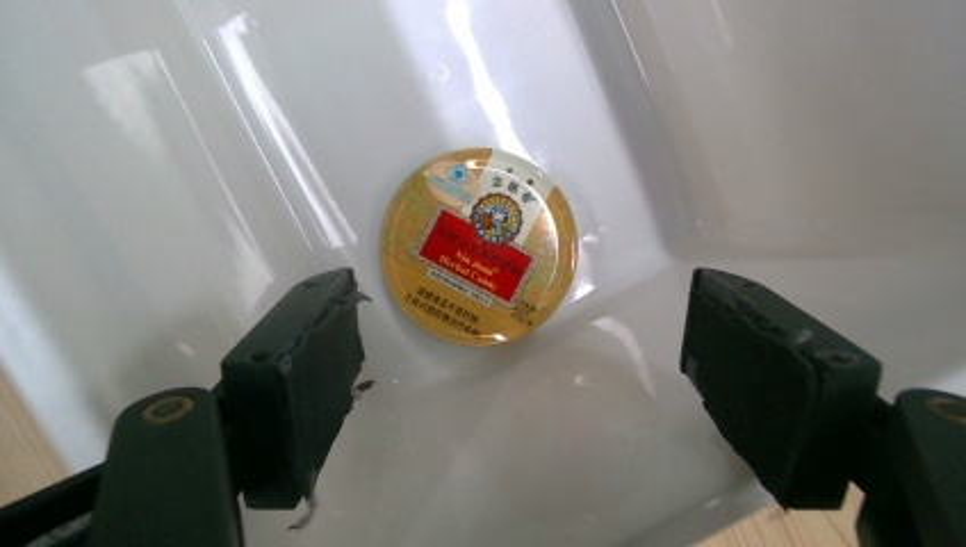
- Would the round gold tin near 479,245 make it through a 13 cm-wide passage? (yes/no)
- yes
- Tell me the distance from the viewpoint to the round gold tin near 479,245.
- around 17.4 cm
